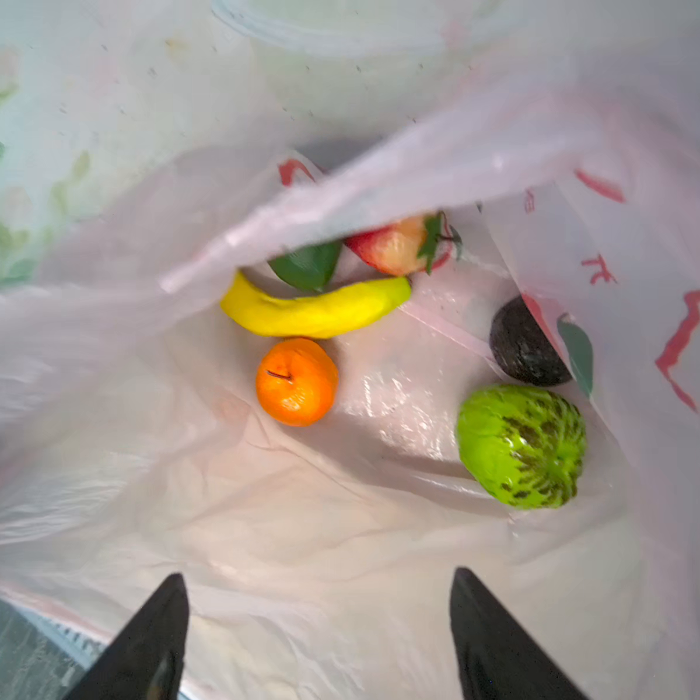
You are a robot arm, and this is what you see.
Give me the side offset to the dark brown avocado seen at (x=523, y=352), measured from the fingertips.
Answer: 13.8 cm right
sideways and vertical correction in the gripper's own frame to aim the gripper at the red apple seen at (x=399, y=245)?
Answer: 6.1 cm right, then 3.3 cm up
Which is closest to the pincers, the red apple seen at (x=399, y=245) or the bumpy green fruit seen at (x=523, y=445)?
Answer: the bumpy green fruit
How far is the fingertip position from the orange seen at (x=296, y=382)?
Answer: ~18.6 cm
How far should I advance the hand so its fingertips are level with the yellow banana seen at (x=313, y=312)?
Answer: ~21.2 cm
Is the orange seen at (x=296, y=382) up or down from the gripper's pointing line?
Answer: down
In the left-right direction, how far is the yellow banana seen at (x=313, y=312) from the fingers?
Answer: 0.3 cm right
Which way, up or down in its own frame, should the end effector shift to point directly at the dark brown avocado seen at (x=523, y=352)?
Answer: down
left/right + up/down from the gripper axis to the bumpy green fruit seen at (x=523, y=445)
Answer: 12.4 cm right, then 5.5 cm down
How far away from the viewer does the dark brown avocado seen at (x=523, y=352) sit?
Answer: ~25.4 cm
